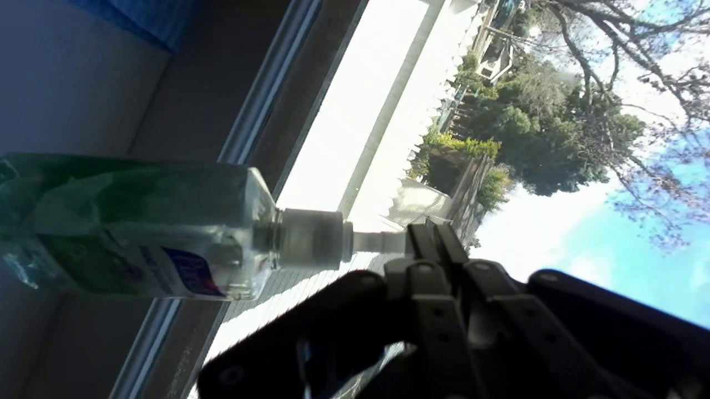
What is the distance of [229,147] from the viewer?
0.249 metres

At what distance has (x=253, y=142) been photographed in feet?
0.869

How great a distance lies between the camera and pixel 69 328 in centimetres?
25.6

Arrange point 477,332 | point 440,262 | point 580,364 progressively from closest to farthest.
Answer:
point 580,364 → point 477,332 → point 440,262

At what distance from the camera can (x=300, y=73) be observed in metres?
0.280

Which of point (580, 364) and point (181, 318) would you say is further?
point (181, 318)

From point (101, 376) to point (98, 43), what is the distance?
19.7 centimetres

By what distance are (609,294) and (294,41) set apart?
0.220 m

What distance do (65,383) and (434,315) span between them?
0.272 metres

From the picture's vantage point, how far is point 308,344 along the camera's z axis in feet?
0.309

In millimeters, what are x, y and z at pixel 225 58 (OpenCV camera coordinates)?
(-79, -86, 242)

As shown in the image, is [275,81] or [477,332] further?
[275,81]

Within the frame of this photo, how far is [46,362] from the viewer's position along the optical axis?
0.257 m

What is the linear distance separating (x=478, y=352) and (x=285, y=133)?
24.1 centimetres

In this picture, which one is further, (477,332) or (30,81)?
(30,81)

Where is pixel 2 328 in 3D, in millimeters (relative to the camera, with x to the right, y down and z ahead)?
(-196, 70, 225)

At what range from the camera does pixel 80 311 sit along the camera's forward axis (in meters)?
0.256

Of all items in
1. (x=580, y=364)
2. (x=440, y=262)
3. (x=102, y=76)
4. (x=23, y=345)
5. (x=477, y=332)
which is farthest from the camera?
(x=23, y=345)

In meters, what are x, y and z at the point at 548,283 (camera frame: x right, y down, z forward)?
(0.055, 0.023, 0.117)

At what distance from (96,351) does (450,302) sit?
250 millimetres

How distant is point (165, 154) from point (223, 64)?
6.6 centimetres

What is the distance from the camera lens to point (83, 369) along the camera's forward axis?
10.03 inches

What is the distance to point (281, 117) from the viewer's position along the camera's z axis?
11.27 inches
